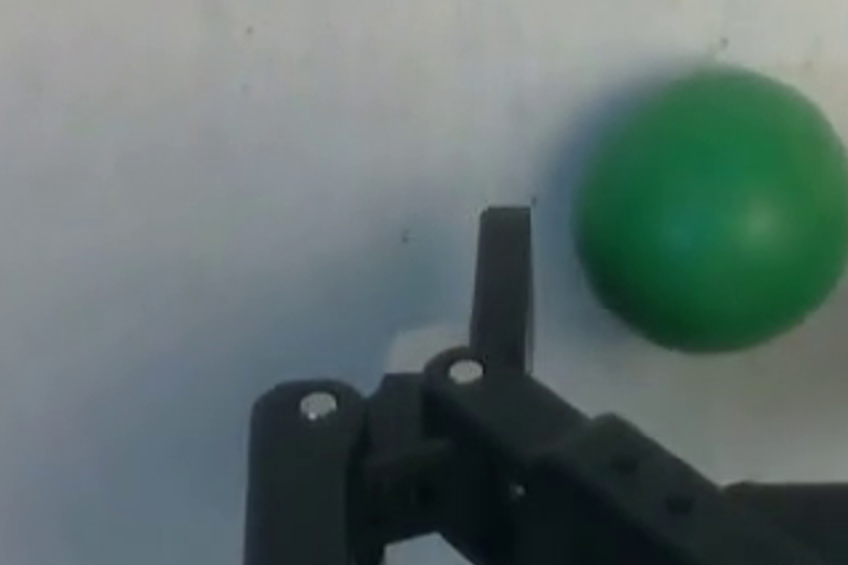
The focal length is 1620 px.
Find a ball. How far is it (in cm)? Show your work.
Pixel: (716, 209)
Endpoints: (714, 65), (714, 353)
Size in the image = 353 − 65 = 288 px
Real size ≈ 4.4 cm
Distance from the camera = focal length × real size / size in the image = 1620 × 4.4 / 288 = 24.8 cm
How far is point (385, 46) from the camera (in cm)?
25.6
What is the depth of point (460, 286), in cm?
28.2
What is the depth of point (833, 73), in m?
0.27
